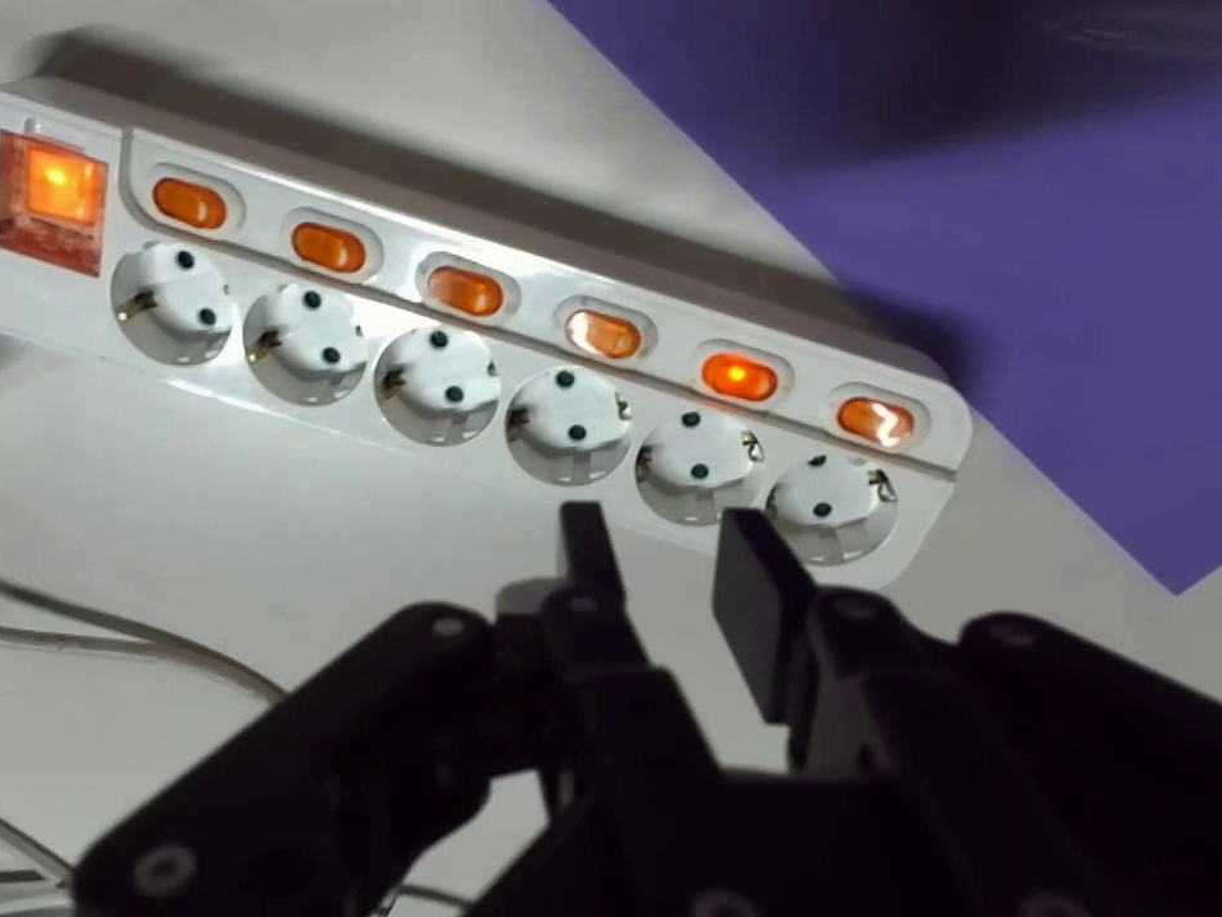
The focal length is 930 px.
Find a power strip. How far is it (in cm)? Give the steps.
Location: (162, 246)
Opposite edges: (401, 453), (476, 210)
Apparent size = √((476 - 401)² + (453 - 210)²) = 254 px
True size ≈ 7.8 cm
Distance = focal length × true size / apparent size = 930 × 7.8 / 254 = 28.6 cm
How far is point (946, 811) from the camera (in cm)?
8.2
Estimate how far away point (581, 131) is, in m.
0.285
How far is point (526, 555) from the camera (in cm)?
35.6
